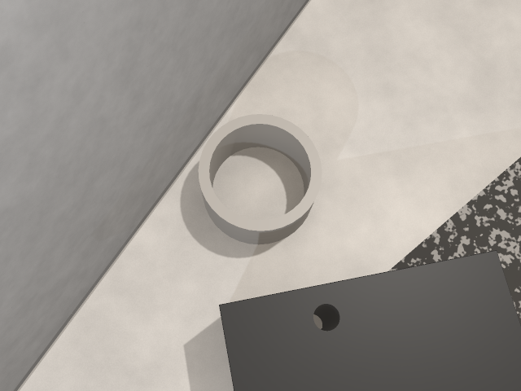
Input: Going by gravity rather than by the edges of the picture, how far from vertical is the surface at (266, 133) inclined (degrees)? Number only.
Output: 0
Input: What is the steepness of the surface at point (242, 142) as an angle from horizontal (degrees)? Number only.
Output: 90
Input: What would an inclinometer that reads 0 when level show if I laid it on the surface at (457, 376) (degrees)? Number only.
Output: 0
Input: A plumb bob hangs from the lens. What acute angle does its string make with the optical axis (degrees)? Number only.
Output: 17
